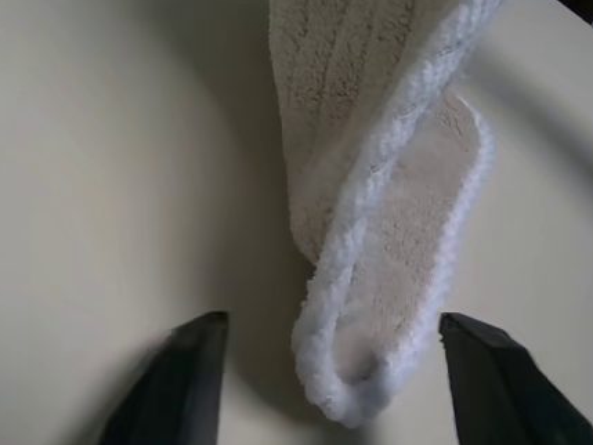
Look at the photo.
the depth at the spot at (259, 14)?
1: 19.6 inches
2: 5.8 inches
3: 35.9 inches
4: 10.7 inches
4
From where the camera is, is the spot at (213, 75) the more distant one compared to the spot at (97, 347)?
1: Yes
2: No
1
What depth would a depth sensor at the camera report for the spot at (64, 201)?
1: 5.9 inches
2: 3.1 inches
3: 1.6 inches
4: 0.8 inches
1
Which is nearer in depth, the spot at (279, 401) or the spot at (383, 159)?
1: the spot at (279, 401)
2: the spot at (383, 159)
2
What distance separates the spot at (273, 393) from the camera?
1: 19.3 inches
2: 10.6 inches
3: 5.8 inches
3
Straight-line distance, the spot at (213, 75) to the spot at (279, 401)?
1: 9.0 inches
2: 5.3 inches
2
